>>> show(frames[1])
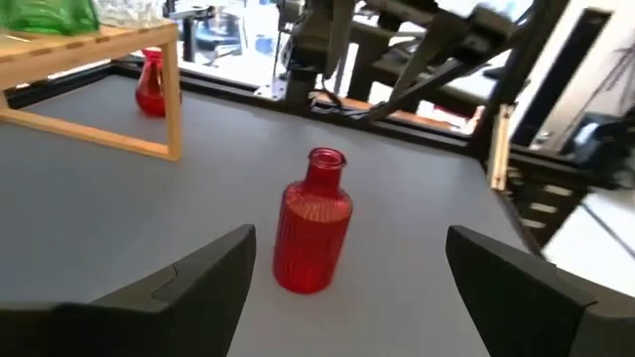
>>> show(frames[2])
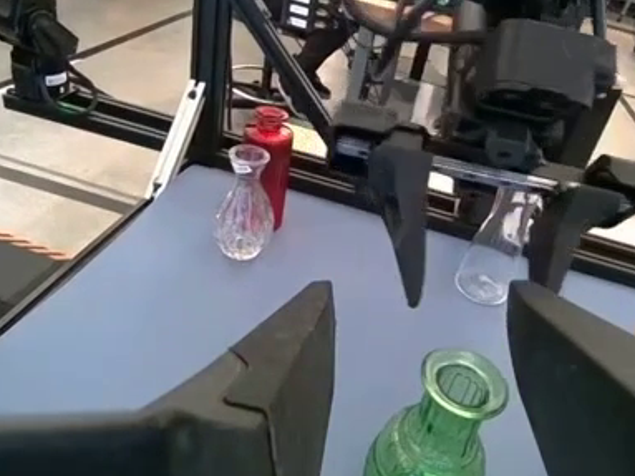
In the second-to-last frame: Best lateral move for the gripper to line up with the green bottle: left.
